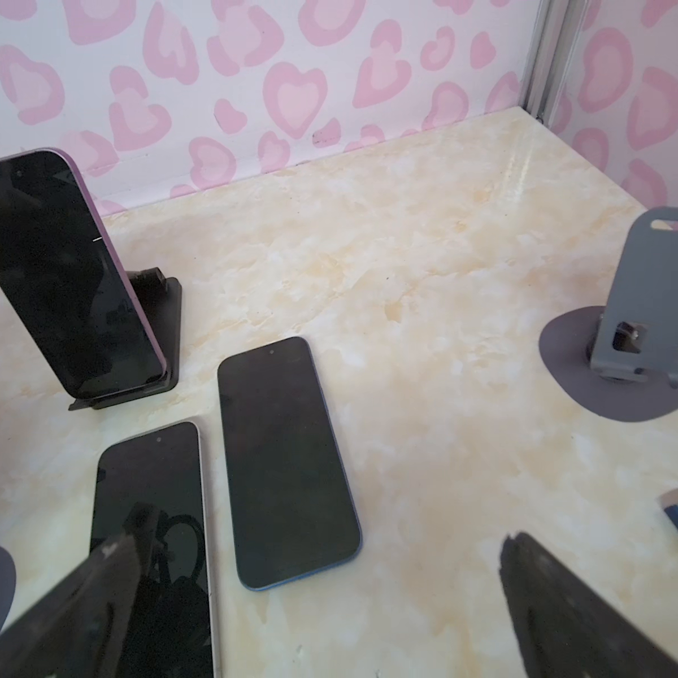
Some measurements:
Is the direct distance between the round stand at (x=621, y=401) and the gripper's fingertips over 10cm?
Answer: Yes.
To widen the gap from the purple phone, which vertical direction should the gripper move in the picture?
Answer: Down.
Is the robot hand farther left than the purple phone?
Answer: No.
